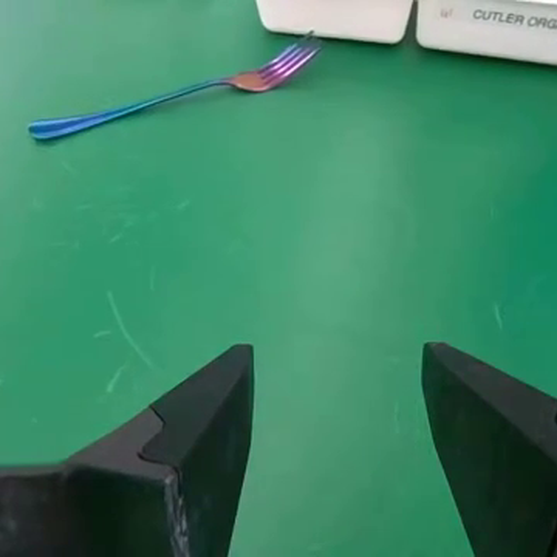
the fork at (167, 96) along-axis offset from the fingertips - 27.2 cm
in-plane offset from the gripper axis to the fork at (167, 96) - Left: 9.9 cm / up: 6.0 cm
